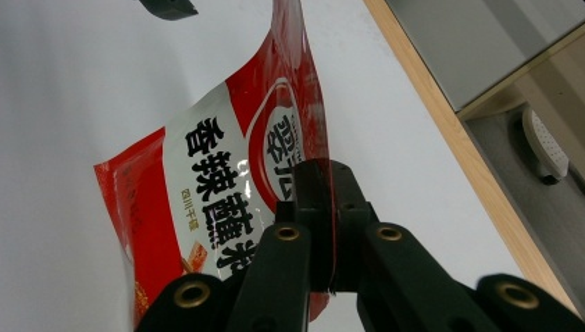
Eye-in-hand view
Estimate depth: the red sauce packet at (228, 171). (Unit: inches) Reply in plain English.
Its depth is about 7.1 inches.

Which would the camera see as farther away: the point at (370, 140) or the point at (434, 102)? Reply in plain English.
Looks like the point at (434, 102).

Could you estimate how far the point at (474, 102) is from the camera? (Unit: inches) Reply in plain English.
52.5 inches from the camera.

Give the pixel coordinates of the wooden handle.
There isn't a wooden handle in this view.

